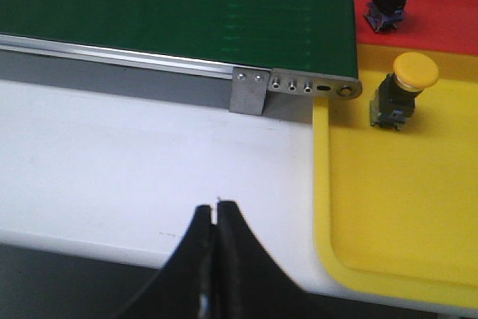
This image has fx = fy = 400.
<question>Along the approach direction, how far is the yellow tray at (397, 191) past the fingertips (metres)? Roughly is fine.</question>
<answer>0.22</answer>
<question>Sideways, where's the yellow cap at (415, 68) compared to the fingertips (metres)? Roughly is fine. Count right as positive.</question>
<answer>0.17</answer>
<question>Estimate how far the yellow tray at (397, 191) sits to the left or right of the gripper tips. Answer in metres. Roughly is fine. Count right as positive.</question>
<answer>0.16</answer>
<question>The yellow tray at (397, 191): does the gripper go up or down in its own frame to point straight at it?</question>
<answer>down</answer>
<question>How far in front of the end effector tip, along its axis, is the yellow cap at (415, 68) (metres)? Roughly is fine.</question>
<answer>0.24</answer>
